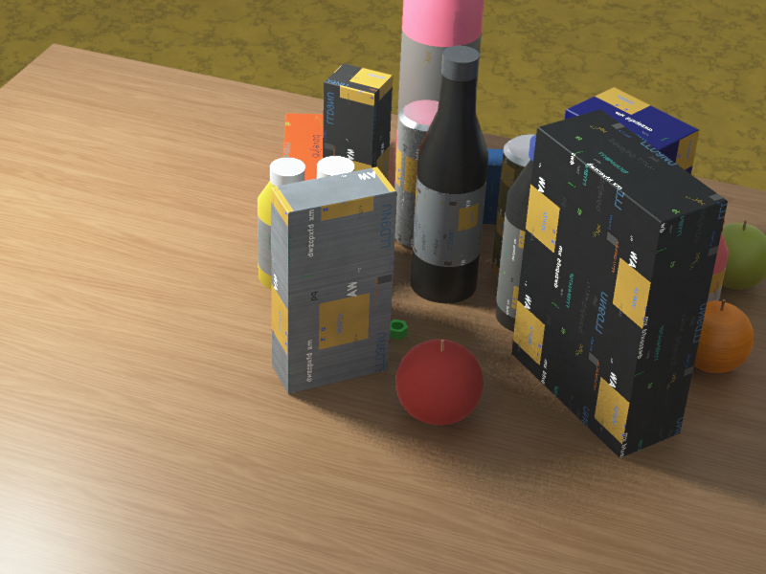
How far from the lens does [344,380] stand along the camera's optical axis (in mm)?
1251

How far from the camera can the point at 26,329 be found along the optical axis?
1291 millimetres

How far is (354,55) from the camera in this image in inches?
125.71

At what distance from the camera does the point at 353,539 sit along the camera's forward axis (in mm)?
1107

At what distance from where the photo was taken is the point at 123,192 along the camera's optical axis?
1469 millimetres

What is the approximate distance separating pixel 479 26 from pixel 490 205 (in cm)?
16.9

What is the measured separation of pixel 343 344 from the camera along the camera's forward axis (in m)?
1.228

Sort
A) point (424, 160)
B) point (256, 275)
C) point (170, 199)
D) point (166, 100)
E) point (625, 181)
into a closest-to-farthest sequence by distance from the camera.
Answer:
point (625, 181)
point (424, 160)
point (256, 275)
point (170, 199)
point (166, 100)

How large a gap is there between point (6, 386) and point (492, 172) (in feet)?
1.592

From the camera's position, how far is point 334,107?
4.192 feet

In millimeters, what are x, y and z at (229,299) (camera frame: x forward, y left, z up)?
(1336, 135, -11)

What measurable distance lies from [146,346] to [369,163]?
24.5cm

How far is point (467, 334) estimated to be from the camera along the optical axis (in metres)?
1.309

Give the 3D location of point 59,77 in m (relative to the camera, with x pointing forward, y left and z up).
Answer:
(1.648, 0.351, 0.227)

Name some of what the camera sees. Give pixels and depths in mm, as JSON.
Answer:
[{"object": "box", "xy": [615, 278], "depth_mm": 1124}, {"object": "bottle", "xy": [450, 187], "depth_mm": 1272}]

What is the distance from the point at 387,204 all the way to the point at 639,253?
19.9 centimetres

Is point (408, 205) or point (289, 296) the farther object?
point (408, 205)

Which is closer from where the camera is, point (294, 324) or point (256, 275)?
point (294, 324)
